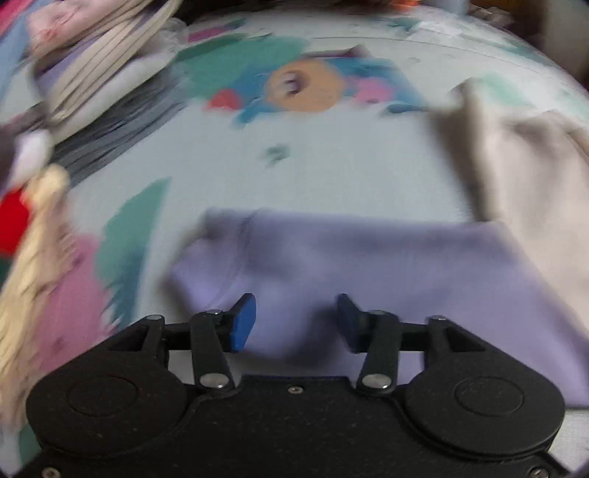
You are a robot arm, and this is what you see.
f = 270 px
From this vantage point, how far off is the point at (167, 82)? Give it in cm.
approx. 28.1 cm
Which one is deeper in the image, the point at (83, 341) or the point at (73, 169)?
the point at (73, 169)
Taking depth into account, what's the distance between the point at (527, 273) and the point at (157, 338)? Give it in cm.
approx. 25.7 cm
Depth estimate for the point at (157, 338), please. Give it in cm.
approx. 7.8 cm
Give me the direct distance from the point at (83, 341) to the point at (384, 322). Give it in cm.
approx. 23.0 cm
